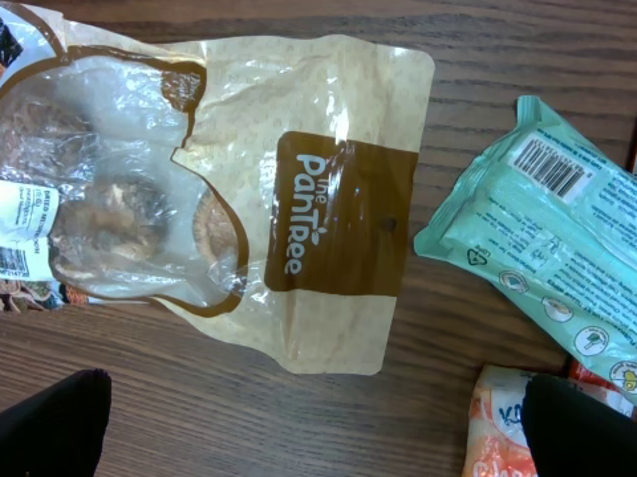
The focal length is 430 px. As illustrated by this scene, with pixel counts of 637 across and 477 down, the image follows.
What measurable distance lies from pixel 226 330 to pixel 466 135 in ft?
0.478

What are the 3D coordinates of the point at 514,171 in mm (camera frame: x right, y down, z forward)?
(81, -28, 178)

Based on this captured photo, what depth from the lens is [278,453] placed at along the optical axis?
0.233 metres

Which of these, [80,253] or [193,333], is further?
[193,333]

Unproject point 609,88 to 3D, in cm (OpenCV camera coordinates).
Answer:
(12.6, -6.5, 18.4)

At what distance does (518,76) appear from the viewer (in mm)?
188

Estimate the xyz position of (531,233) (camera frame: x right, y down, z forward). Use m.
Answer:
(0.088, -0.002, 0.176)

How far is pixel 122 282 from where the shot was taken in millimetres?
206

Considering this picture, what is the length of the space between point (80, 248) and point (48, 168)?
0.039 meters

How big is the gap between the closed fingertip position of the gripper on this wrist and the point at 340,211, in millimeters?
106

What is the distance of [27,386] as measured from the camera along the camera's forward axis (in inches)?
9.74

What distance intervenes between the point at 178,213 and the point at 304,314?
74mm

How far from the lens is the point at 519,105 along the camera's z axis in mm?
188

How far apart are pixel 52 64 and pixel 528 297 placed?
232 millimetres

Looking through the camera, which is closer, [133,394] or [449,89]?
[449,89]

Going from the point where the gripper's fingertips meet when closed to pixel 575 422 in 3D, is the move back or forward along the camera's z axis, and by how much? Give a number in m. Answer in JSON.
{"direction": "back", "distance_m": 0.019}

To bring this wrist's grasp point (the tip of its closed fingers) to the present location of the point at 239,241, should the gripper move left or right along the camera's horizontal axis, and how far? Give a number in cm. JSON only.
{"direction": "left", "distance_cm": 3.4}

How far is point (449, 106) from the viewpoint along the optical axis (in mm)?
193

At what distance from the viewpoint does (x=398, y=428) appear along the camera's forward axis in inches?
8.72

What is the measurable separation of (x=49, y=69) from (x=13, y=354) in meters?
0.162

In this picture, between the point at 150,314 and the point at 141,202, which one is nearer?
the point at 141,202

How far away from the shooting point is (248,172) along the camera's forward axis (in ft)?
0.602

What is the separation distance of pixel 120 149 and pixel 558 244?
19.4 cm

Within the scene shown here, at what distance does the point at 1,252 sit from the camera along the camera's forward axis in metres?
0.199

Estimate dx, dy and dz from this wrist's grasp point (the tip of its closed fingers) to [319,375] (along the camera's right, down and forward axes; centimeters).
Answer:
(0.1, 3.7, 12.8)
